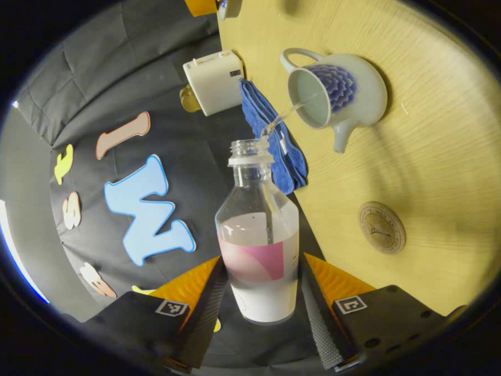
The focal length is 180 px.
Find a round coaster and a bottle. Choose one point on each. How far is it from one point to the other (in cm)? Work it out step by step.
Round coaster: at (381, 225), depth ~ 20.5 cm
Bottle: at (258, 214), depth ~ 10.3 cm
Offset in the image plane ~ 18.7 cm
Depth offset = 20.5 - 10.3 = 10.2 cm
Straight-line distance = sqrt(offset in the image plane**2 + depth offset**2) = sqrt(18.7**2 + 10.2**2) = 21.3 cm
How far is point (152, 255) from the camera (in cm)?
48.6
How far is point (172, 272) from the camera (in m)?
0.478
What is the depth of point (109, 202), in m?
0.513
